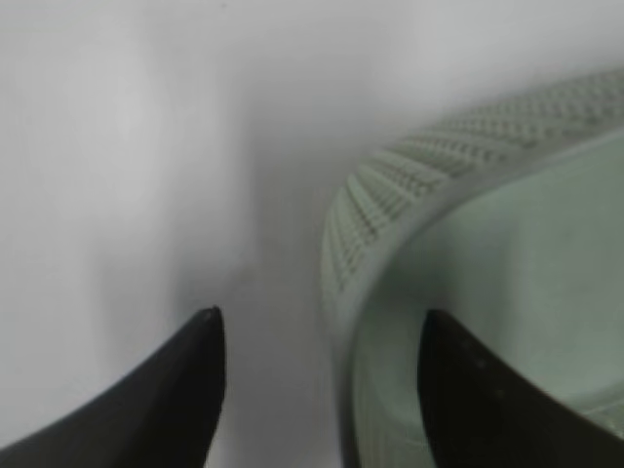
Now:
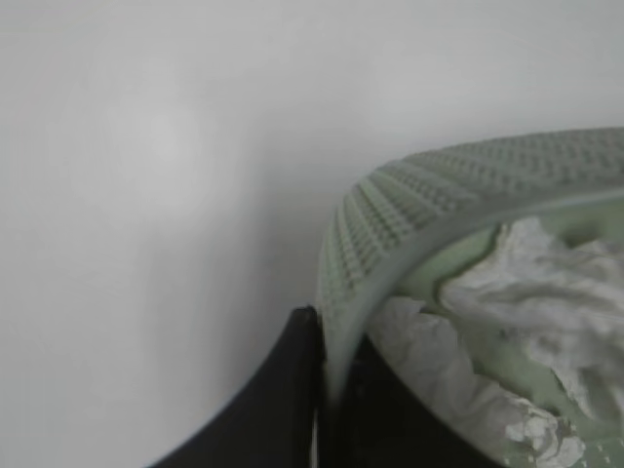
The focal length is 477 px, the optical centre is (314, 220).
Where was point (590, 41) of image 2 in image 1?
out of view
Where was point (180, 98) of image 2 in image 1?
[117, 38]
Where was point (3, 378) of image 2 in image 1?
out of view
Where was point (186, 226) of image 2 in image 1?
[139, 224]
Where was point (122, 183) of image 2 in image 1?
[42, 165]
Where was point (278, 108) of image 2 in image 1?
[263, 52]
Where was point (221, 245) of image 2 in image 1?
[190, 248]
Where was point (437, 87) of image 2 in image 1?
[499, 16]
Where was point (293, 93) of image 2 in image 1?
[286, 28]
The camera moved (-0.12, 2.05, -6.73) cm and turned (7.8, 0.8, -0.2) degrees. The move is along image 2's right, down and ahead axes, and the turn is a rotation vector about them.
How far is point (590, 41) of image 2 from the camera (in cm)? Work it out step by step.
Same point in image 1: out of view, so can't triangulate
Depth ≈ 23.8 cm
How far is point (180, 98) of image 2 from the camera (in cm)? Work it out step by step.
Same point in image 1: (117, 38)
Lens distortion: small
Corrected for the turn = (117, 38) rotated by (-7.8, -0.8, 0.2) degrees = (118, 108)
Disparity in x = 118 - 180 = -62 px
Pixels from centre = 118 - 314 = -196 px
Depth = (focal length * move right - pixels from centre * move ahead) / disparity = (477 * (-0.12) - (-196) * (-6.73)) / (-62) = (-57.24 - 1319.08) / (-62) = -1376.32 / (-62) = 22.2 cm
